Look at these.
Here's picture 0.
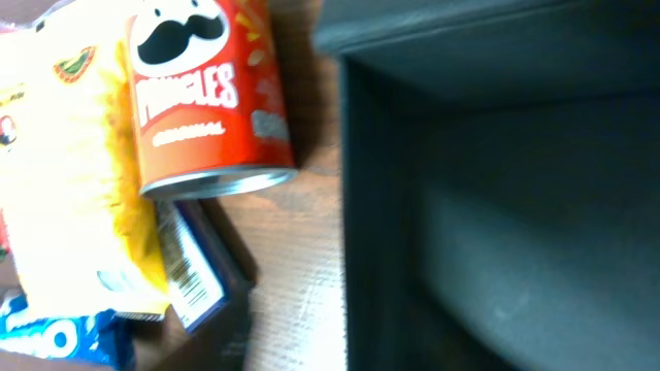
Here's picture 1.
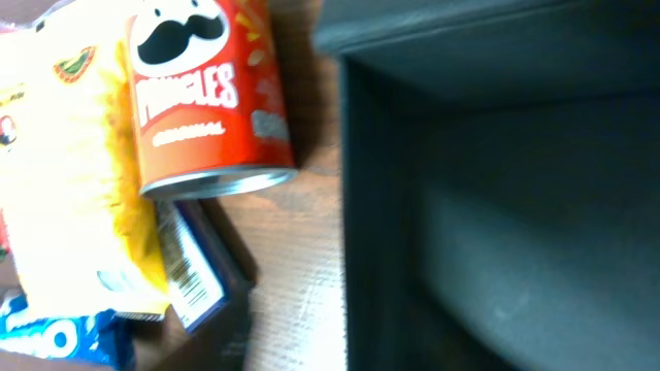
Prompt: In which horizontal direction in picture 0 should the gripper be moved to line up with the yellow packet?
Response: Left.

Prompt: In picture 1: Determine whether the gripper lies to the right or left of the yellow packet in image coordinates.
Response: Right.

